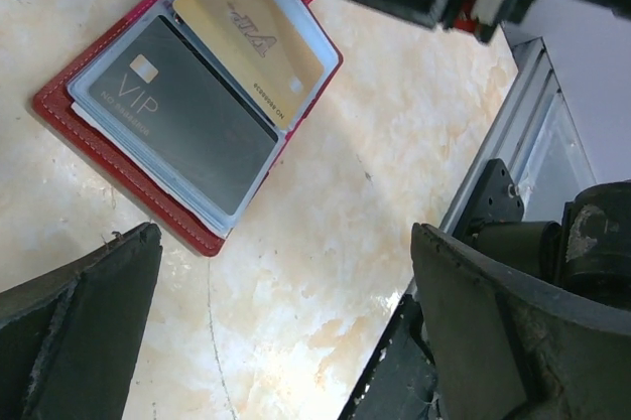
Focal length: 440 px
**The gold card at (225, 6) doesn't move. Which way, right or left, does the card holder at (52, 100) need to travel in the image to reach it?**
right

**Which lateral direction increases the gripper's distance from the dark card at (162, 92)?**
right

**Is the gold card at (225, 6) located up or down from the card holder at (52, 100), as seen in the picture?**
up

